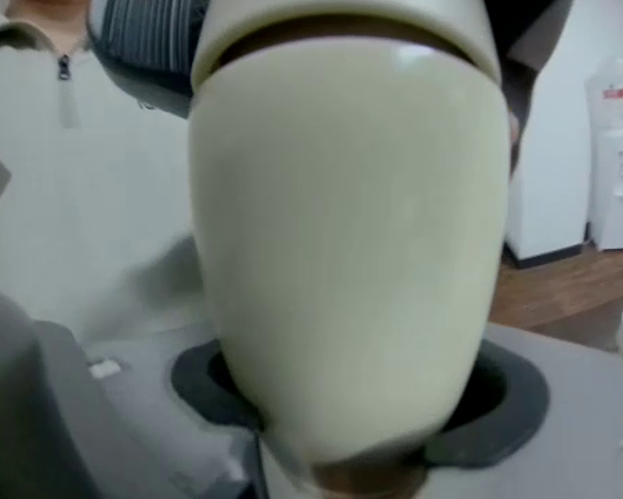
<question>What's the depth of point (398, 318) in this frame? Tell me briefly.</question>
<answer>0.055 m from the camera.</answer>
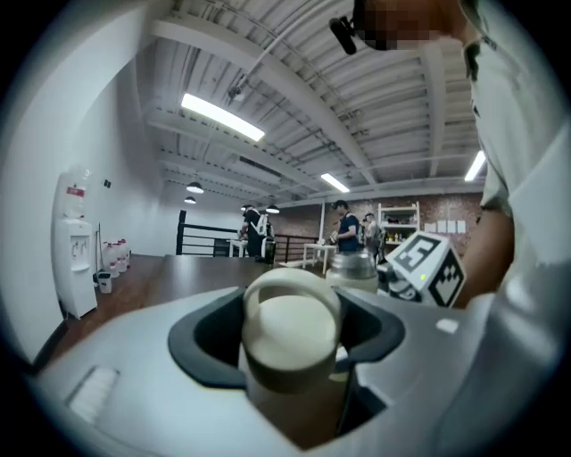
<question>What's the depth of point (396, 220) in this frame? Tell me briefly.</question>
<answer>2.771 m from the camera.</answer>
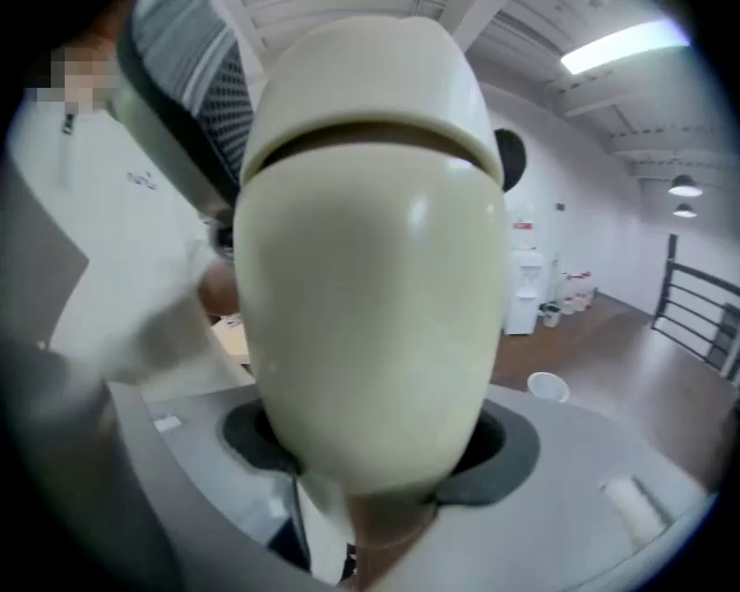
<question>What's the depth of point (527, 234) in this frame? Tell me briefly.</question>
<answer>1.204 m from the camera.</answer>
